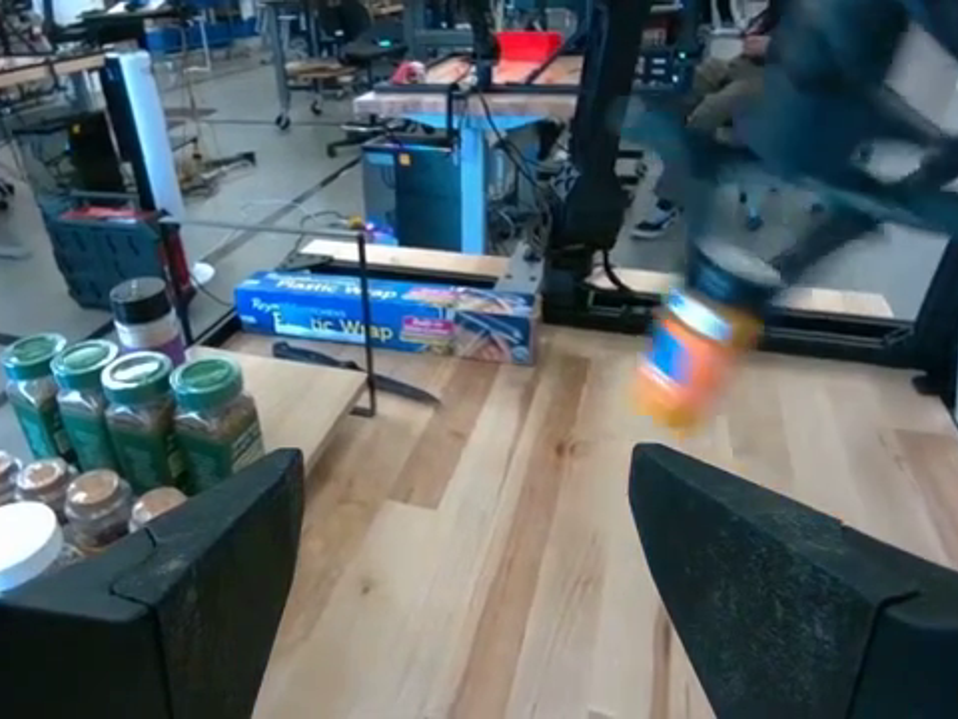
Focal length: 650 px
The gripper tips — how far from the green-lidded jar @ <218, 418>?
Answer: roughly 322 millimetres
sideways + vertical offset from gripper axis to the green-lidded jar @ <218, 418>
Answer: left by 126 millimetres; down by 115 millimetres
